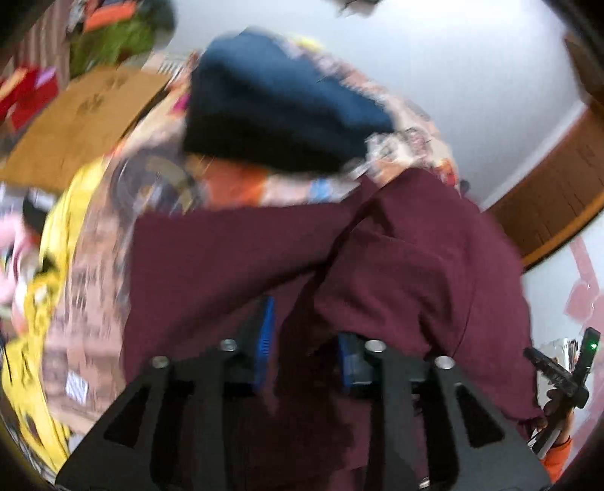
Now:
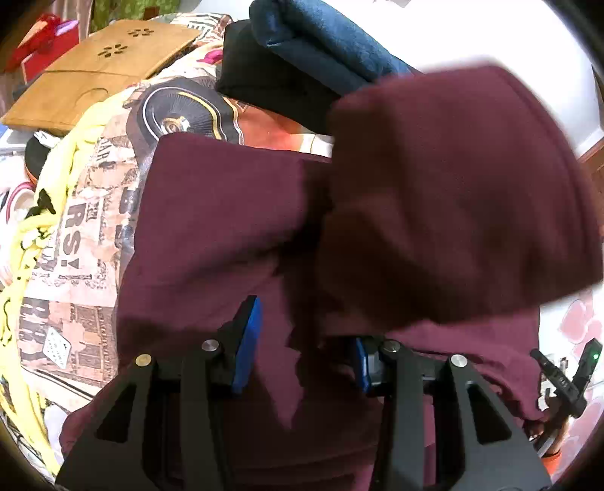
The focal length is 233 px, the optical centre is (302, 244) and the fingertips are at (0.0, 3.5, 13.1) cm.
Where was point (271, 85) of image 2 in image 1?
[233, 137]
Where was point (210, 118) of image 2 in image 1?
[179, 181]
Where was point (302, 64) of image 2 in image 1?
[252, 117]
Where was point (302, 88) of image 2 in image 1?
[260, 136]
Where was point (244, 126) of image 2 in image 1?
[212, 181]
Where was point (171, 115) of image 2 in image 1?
[145, 182]
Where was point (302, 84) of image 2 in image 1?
[258, 133]
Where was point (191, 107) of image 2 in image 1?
[161, 173]
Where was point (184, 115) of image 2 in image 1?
[156, 181]
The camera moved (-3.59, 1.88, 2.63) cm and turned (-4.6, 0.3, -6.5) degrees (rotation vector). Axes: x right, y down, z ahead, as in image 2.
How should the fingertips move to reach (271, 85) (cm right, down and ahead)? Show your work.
In image 1: (233, 137)
Lens distortion: too large to triangulate
Estimated depth ≈ 20.8 cm
Right of the camera ≈ -3.3 cm
Down from the camera ≈ -17.2 cm
Offset = (right, down, depth) − fingertips = (-3.3, -17.2, 20.8) − (0.0, 3.5, 13.1) = (-3.3, -20.7, 7.7) cm
Between the fingers? no
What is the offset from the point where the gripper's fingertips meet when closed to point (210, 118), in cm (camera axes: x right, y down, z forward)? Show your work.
In image 1: (179, 181)
Lens distortion: too large to triangulate
Estimated depth ≈ 17.6 cm
Right of the camera ≈ -8.3 cm
Down from the camera ≈ -11.4 cm
Offset = (right, down, depth) − fingertips = (-8.3, -11.4, 17.6) − (0.0, 3.5, 13.1) = (-8.3, -14.9, 4.5) cm
Between the fingers? no
